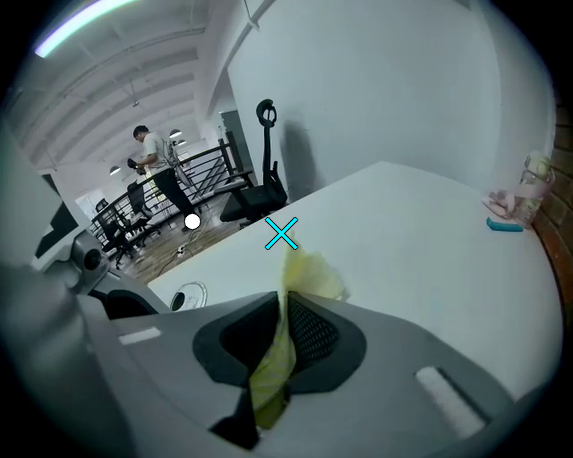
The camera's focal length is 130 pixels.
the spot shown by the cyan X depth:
21.4 centimetres
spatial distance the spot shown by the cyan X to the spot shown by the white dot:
240.5 centimetres
